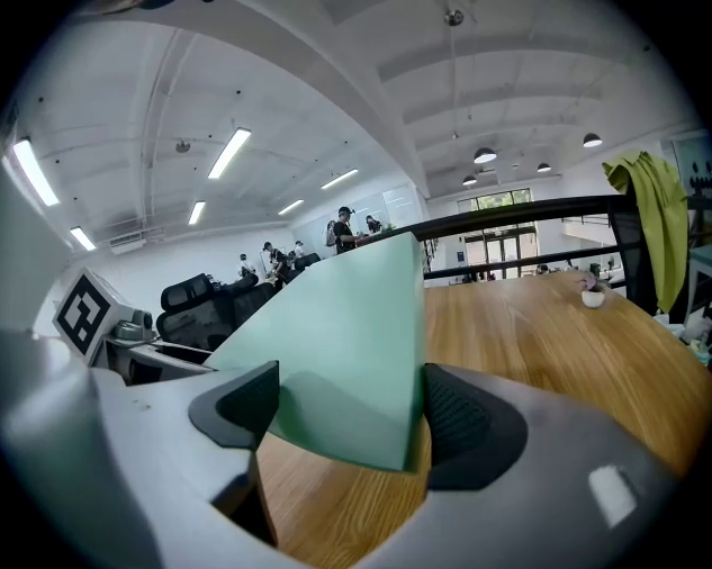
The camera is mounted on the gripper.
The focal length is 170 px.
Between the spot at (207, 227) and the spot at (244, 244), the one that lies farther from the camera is the spot at (244, 244).
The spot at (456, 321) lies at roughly 40 cm from the camera.
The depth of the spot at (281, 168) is 379 cm.
